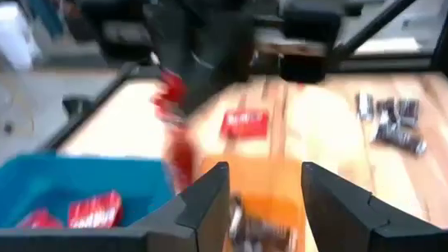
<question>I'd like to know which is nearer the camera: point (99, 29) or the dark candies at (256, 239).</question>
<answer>Point (99, 29) is the nearer one.</answer>
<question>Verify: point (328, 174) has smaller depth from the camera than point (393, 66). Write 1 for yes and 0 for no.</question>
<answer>1</answer>
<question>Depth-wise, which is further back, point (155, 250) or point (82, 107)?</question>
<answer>Point (82, 107) is the farther one.</answer>
